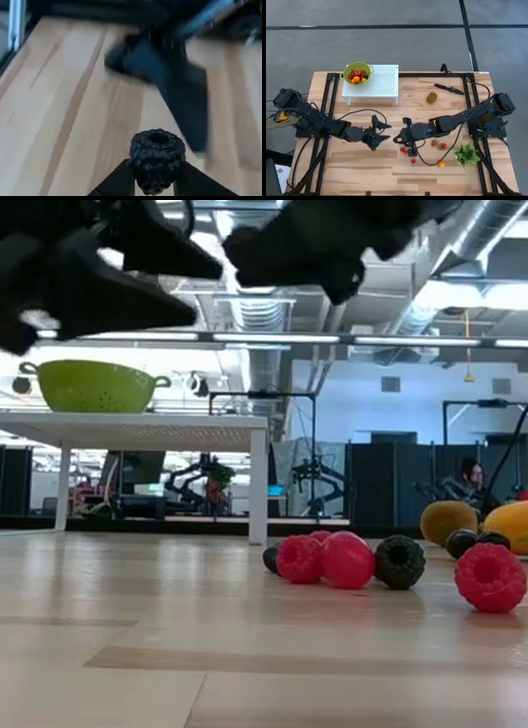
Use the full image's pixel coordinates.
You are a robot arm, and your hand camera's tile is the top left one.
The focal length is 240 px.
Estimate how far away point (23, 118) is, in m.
0.331
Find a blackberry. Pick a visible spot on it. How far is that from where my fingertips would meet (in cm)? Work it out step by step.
Where the fingertips would meet: pixel (156, 168), depth ≈ 10.9 cm
Blackberry: pixel (156, 160), depth ≈ 8.8 cm
Ahead = object depth - fingertip depth = 8.8 - 10.9 = -2.1 cm
Right of the fingertips ≈ -0.2 cm
Down from the fingertips ≈ -0.7 cm
Total distance = sqrt(ahead^2 + right^2 + down^2) = sqrt((-2.1)^2 + (-0.2)^2 + (-0.7)^2) = 2.2 cm
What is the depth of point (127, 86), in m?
0.374
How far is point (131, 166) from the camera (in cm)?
9.5
